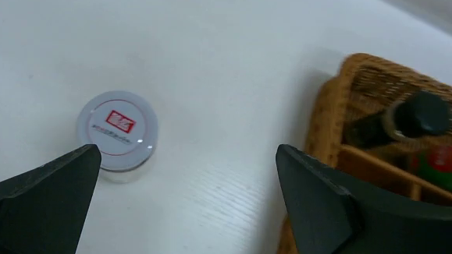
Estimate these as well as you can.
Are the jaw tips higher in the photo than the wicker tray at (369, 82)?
No
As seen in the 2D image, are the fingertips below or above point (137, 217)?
Above
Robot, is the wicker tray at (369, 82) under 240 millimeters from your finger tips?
No
